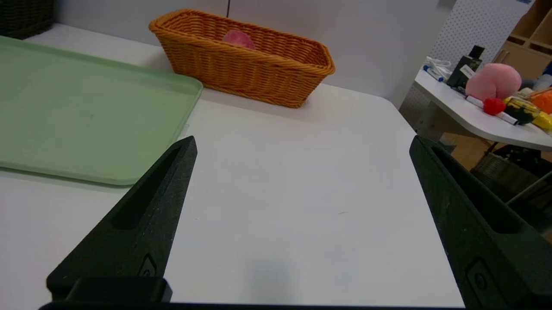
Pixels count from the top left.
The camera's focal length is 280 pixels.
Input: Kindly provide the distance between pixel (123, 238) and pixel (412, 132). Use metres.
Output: 0.547 metres
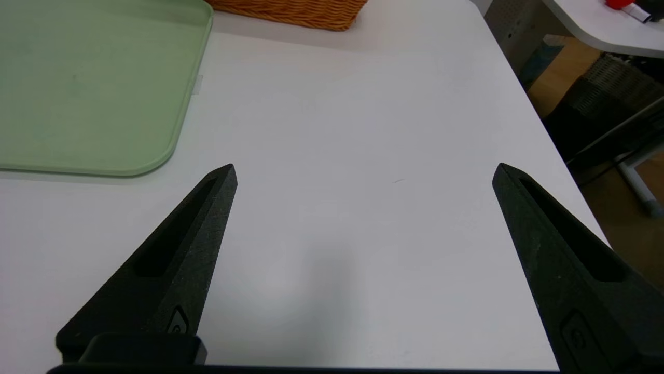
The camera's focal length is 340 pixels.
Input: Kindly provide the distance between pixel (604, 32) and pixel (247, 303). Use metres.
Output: 0.743 metres
